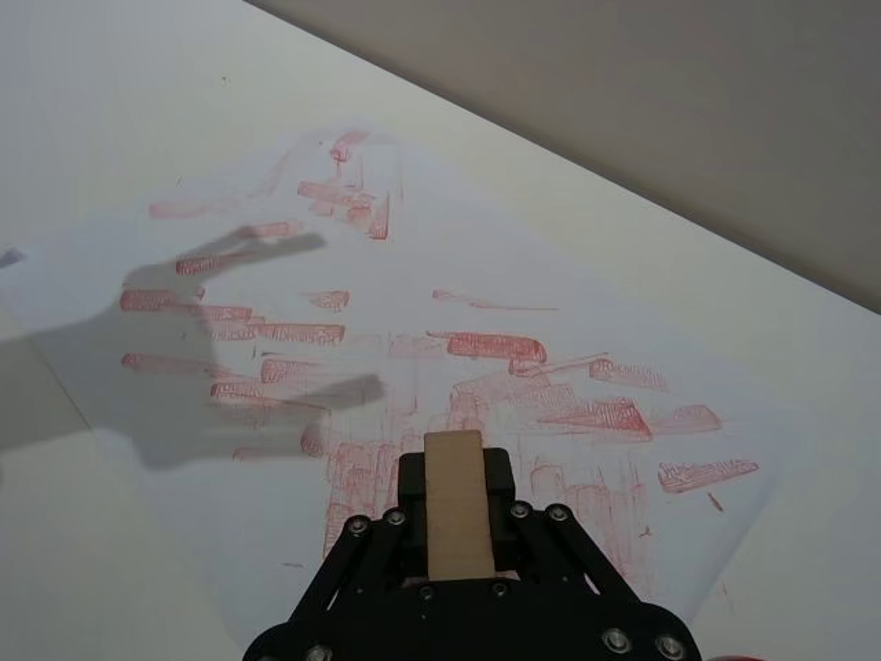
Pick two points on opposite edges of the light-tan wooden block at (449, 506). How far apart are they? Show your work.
Real span ≈ 1.7 cm
Edges: (426, 508), (487, 503)
Span in the image = √((487 − 426)² + (508 − 503)²) = 61 px
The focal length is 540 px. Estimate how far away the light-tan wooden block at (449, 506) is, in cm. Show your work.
Depth = focal length × real span / span in the image = 540 × 1.7 / 61 = 15.0 cm
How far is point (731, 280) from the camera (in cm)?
27.7
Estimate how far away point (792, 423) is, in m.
0.225
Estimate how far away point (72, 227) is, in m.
0.254
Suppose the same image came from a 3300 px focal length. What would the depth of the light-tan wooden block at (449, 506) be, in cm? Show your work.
Depth = focal length × real span / span in the image = 3300 × 1.7 / 61 = 92.0 cm
